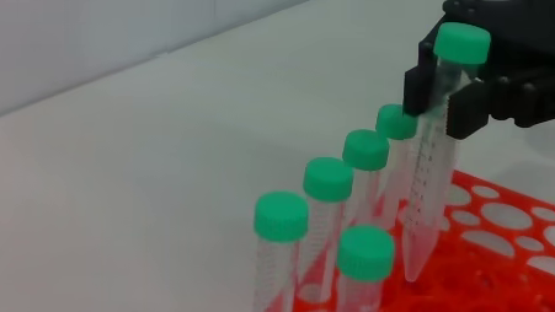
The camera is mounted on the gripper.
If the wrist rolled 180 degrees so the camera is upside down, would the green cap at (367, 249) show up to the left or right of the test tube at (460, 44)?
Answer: right
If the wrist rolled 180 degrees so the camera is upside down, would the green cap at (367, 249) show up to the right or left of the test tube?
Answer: right
